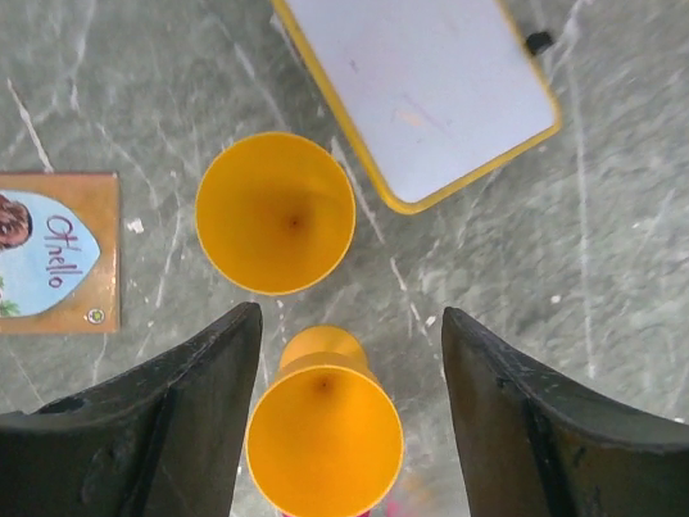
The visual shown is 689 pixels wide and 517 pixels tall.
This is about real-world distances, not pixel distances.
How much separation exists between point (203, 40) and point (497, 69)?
24.0 centimetres

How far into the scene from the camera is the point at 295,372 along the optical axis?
26.6cm

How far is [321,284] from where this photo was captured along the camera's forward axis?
42.6 centimetres

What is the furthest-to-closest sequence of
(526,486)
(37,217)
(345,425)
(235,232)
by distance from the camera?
(37,217)
(345,425)
(235,232)
(526,486)

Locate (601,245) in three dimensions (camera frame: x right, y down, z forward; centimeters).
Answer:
(22.5, -1.1, 43.4)

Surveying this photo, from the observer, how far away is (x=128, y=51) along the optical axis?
0.415m

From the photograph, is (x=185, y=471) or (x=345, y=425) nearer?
(x=185, y=471)

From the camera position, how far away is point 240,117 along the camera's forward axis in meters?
0.420

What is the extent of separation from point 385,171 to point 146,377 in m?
0.218

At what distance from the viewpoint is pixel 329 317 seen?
42.6 cm

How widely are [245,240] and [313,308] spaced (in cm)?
13.8

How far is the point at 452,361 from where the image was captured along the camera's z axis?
0.139 meters

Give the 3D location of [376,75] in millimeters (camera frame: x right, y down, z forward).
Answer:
(20, -113, 307)

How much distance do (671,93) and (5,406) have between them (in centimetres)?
63.0

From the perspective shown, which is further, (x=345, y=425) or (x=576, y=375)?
(x=576, y=375)

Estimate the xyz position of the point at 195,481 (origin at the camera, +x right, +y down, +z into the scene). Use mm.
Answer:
(-30, 45, 102)

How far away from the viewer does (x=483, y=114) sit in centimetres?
35.0

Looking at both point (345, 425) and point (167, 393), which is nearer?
point (167, 393)

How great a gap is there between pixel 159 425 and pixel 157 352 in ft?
1.189

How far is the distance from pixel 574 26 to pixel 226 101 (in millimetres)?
308

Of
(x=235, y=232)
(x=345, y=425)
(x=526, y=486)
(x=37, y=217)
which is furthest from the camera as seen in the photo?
(x=37, y=217)

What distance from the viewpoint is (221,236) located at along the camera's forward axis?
274 millimetres

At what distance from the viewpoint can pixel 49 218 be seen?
1.343 feet
